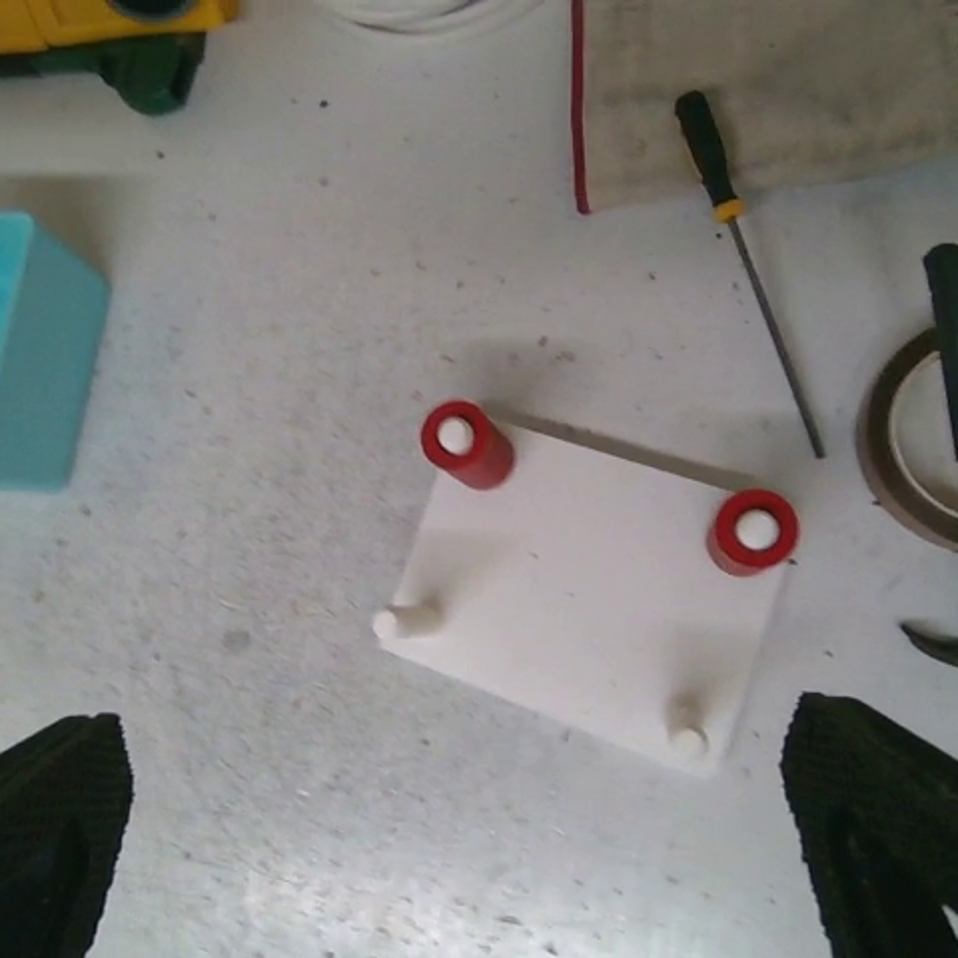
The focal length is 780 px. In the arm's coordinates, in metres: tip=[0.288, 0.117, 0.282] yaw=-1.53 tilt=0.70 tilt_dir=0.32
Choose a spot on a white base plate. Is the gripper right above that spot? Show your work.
White base plate: pixel (589, 609)
Where the gripper would land: (585, 662)
Gap right in the image ≈ 0.003 m
Gap up in the image ≈ 0.023 m
Image right, in the arm's axes = (cos(yaw), sin(yaw)) = (cos(-1.53), sin(-1.53)) = (0.041, -0.999)
Image up, in the arm's axes = (-sin(yaw), cos(yaw)) = (0.999, 0.041)
Move = gap right * image right + gap up * image up = 0.003 * (0.041, -0.999) + 0.023 * (0.999, 0.041) = (0.023, -0.002) m
New position = tip + move = (0.288, 0.117) + (0.023, -0.002) = (0.311, 0.115) m
Distance to move = sqrt(0.023^2 + (-0.002)^2) = 0.023 m
Lined up (within 0.02 m)? 0.023 >= 0.02, so no
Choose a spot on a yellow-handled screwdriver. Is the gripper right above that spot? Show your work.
Yellow-handled screwdriver: pixel (695, 118)
Where the gripper would land: (585, 662)
Gap right in the image ≈ 0.061 m
Gap up in the image ≈ 0.242 m
Image right, in the arm's axes = (cos(yaw), sin(yaw)) = (cos(-1.53), sin(-1.53)) = (0.041, -0.999)
Image up, in the arm's axes = (-sin(yaw), cos(yaw)) = (0.999, 0.041)
Move = gap right * image right + gap up * image up = 0.061 * (0.041, -0.999) + 0.242 * (0.999, 0.041) = (0.244, -0.051) m
New position = tip + move = (0.288, 0.117) + (0.244, -0.051) = (0.532, 0.066) m
Distance to move = sqrt(0.244^2 + (-0.051)^2) = 0.249 m
Lined up (within 0.02 m)? 0.249 >= 0.02, so no
